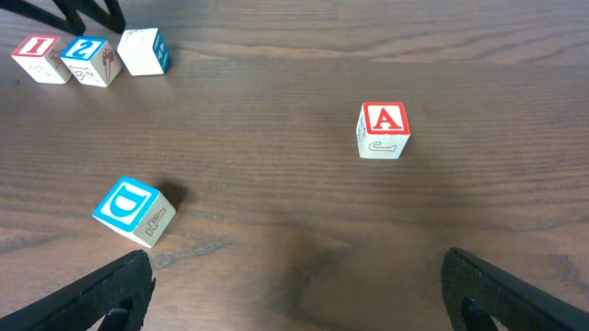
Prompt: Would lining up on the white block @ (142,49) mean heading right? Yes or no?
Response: No.

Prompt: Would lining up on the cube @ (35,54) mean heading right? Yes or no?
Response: No.

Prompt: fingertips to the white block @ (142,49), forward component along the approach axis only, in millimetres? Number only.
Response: 198

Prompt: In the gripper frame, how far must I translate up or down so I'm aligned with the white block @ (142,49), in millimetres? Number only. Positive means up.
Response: 56

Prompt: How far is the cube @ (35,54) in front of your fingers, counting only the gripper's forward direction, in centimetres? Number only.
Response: 19.3

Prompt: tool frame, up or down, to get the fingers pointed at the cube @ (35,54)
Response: up

